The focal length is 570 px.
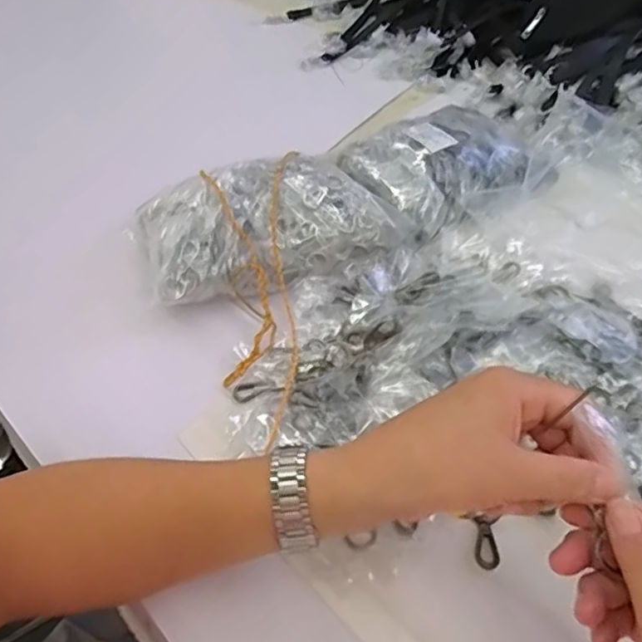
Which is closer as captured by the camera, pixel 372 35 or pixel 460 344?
pixel 460 344

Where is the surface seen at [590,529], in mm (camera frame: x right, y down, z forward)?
(151, 116, 345)

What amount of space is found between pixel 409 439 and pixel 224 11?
3.274 feet

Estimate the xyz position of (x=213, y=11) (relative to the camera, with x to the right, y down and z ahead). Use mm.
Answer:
(-209, -600, 1048)

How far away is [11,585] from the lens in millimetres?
332

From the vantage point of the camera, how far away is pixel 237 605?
15.29 inches

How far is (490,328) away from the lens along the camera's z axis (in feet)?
1.603

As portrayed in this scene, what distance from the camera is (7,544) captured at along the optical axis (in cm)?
32.9

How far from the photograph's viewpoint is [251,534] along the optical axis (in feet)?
1.178

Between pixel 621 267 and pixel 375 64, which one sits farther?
pixel 375 64

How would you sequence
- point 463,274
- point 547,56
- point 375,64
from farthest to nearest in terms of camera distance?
point 375,64 > point 547,56 > point 463,274

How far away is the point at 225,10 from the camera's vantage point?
1042mm

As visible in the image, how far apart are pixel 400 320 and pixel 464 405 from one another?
0.176m

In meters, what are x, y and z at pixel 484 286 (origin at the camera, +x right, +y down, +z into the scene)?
(0.153, -0.034, 0.547)

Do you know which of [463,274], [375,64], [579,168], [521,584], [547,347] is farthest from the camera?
[375,64]

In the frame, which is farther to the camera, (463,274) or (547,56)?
(547,56)

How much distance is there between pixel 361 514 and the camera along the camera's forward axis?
33.4 centimetres

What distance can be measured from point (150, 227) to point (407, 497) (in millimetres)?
367

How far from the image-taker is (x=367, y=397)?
47.0cm

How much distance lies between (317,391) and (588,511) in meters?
0.207

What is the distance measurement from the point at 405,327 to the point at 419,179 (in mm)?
174

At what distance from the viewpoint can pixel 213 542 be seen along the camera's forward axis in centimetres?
35.8

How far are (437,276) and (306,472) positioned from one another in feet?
0.904
